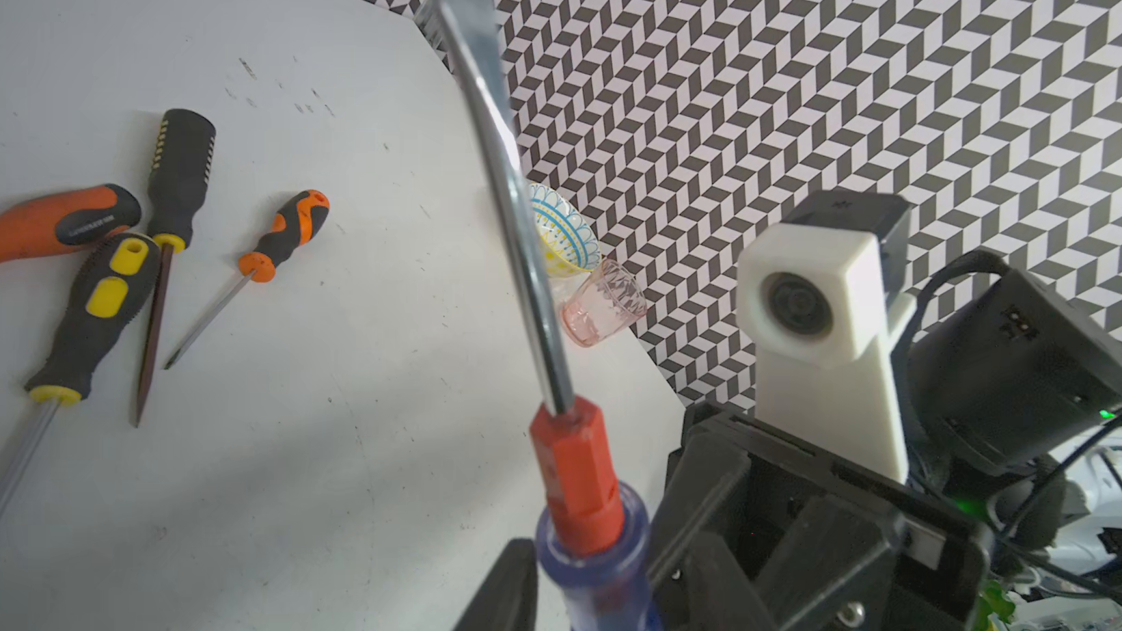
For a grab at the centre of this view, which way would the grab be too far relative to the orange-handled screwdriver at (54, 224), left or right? right
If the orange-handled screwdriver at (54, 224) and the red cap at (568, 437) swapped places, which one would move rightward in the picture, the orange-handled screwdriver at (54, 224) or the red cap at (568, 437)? the orange-handled screwdriver
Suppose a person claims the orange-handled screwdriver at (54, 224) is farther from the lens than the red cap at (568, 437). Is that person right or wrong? right
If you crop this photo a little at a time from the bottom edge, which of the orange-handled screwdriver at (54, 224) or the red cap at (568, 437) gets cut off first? the red cap
